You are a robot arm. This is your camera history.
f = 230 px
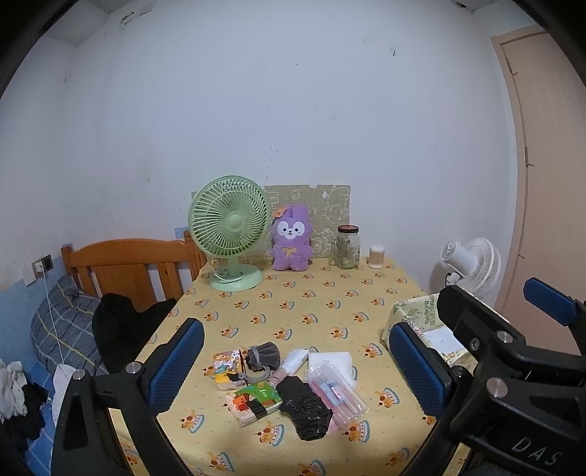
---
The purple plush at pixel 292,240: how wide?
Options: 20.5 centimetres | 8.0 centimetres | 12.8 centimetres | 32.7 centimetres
12.8 centimetres
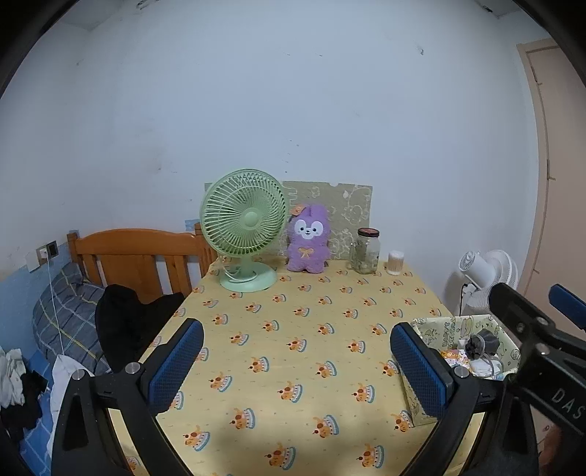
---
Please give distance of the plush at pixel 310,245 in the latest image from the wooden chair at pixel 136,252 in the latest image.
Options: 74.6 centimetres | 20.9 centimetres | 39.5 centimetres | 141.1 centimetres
74.6 centimetres
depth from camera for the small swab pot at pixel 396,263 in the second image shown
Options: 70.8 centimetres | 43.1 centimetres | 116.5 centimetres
70.8 centimetres
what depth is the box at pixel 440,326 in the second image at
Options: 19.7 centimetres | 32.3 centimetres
32.3 centimetres
